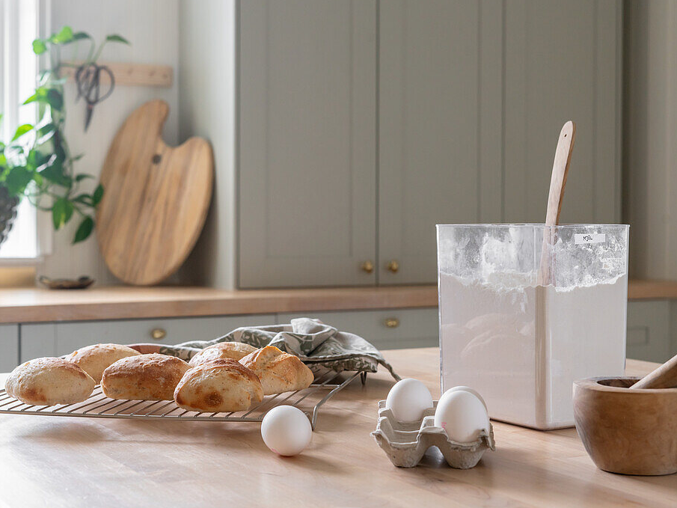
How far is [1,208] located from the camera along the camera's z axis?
8.40ft

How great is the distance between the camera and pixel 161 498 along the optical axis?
0.55 meters

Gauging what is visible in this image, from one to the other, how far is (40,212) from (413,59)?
1.25 metres

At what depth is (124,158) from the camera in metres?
2.70

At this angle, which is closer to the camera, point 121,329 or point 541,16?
point 121,329

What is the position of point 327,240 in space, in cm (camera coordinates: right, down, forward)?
(-3, -4, 255)

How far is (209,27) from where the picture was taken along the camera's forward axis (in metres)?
2.60

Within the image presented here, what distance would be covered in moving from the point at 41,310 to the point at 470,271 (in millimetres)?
1407

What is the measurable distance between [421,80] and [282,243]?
68cm

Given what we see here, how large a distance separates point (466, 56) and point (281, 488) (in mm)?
2325

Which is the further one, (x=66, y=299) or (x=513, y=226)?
(x=66, y=299)

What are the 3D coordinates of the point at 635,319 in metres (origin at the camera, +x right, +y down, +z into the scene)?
(0.90, 0.20, 2.62)

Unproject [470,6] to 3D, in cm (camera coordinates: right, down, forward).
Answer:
(42, -78, 272)

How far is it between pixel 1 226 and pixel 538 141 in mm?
1720

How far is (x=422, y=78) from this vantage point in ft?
8.72

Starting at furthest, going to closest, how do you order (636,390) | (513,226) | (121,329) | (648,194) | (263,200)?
(648,194) > (263,200) > (121,329) > (513,226) > (636,390)

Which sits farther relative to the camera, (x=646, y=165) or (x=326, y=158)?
(x=646, y=165)

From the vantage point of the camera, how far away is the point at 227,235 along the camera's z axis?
2.48 meters

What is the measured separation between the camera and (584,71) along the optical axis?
2.93 m

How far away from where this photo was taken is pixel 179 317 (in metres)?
2.12

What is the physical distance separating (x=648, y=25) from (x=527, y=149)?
651mm

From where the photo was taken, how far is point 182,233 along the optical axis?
2566mm

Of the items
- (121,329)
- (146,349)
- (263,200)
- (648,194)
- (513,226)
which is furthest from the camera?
(648,194)
